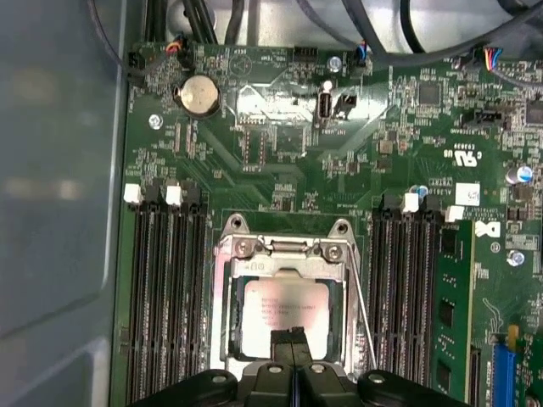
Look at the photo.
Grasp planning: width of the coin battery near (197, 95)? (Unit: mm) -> 22 mm
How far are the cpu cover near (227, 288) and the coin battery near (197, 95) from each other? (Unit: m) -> 0.102 m
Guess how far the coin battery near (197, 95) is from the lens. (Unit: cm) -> 17.5 cm
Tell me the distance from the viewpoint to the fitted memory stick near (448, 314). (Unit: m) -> 0.158 m
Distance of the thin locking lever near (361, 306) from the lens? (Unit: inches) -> 6.9 in
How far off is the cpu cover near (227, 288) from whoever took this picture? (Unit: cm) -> 17.4 cm
